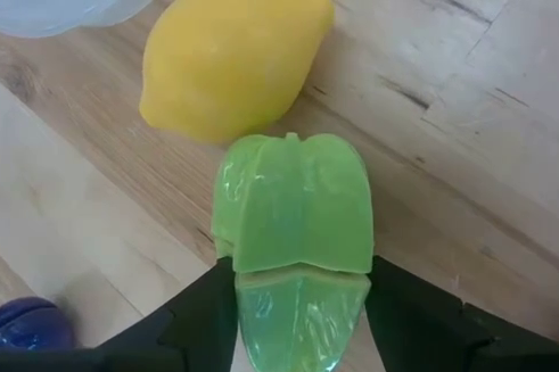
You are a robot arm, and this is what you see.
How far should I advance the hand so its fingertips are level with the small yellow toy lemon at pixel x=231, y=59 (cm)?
Close to 0.6 centimetres.

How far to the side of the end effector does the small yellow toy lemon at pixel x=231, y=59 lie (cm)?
That's 2.0 centimetres to the left.

